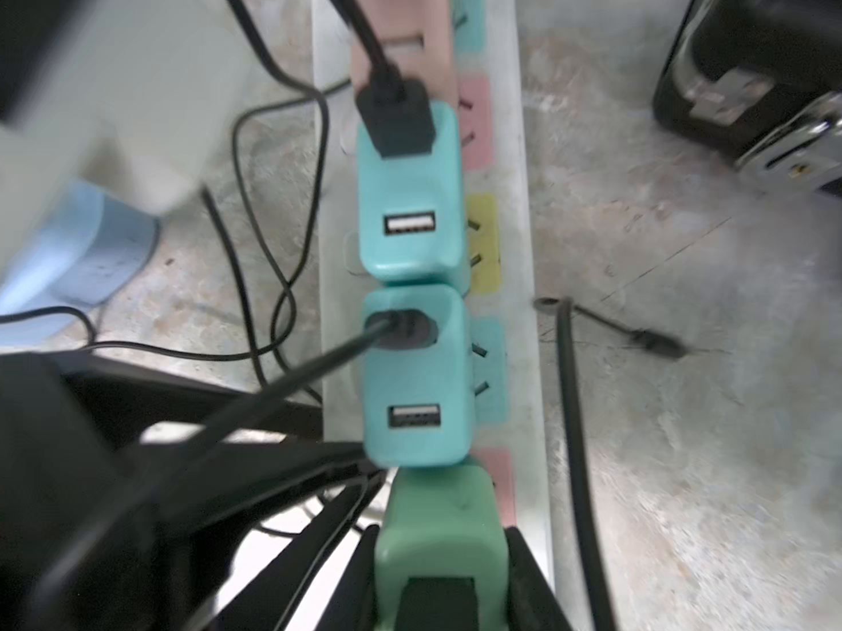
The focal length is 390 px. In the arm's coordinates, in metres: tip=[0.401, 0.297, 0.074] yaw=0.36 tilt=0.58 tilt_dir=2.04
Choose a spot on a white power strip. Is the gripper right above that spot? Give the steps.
White power strip: at (511, 174)
Spot straight below the gripper: (438, 550)
Gap right in the picture ≈ 0.023 m
Gap up in the picture ≈ 0.108 m
Picture right, in the arm's axes = (cos(yaw), sin(yaw)) = (cos(0.36), sin(0.36)) = (0.936, 0.352)
Picture up, in the arm's axes = (-sin(yaw), cos(yaw)) = (-0.352, 0.936)
Move = gap right × picture right + gap up × picture up = 0.023 × (0.936, 0.352) + 0.108 × (-0.352, 0.936) = (-0.016, 0.109) m
New position = tip + move = (0.401, 0.297) + (-0.016, 0.109) = (0.385, 0.406) m
Distance to move = √((-0.016)² + 0.109²) = 0.110 m
Lined up (within 0.02 m)? 0.110 ≥ 0.02, so no
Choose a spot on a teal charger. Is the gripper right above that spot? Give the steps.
Teal charger: at (414, 370)
Spot straight below the gripper: (438, 550)
Gap right in the picture ≈ -0.005 m
Gap up in the picture ≈ 0.041 m
Picture right, in the arm's axes = (cos(yaw), sin(yaw)) = (cos(0.36), sin(0.36)) = (0.936, 0.352)
Picture up, in the arm's axes = (-sin(yaw), cos(yaw)) = (-0.352, 0.936)
Move = gap right × picture right + gap up × picture up = -0.005 × (0.936, 0.352) + 0.041 × (-0.352, 0.936) = (-0.019, 0.037) m
New position = tip + move = (0.401, 0.297) + (-0.019, 0.037) = (0.382, 0.334) m
Distance to move = √((-0.019)² + 0.037²) = 0.042 m
Lined up (within 0.02 m)? 0.042 ≥ 0.02, so no
